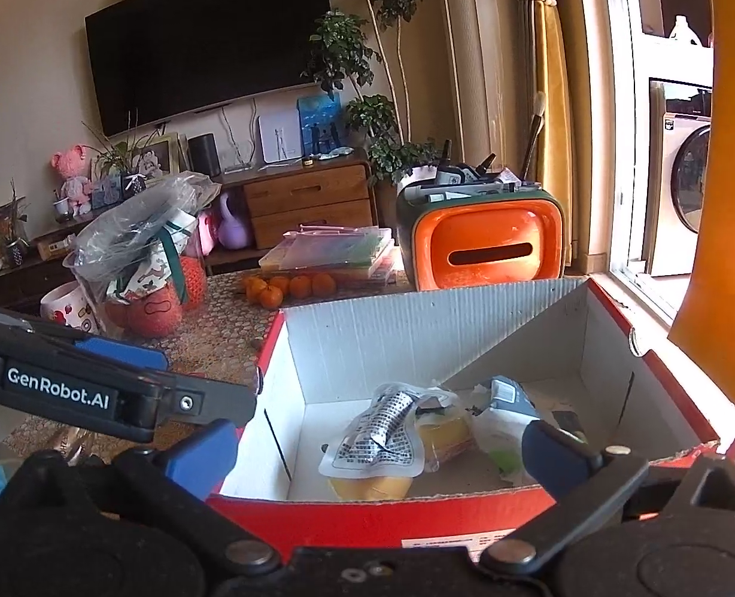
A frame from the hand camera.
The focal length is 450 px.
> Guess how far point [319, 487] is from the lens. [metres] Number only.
0.331
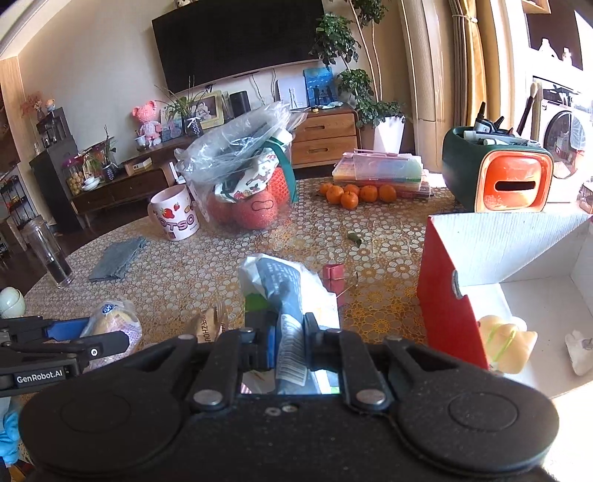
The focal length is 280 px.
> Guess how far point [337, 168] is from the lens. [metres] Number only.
0.576
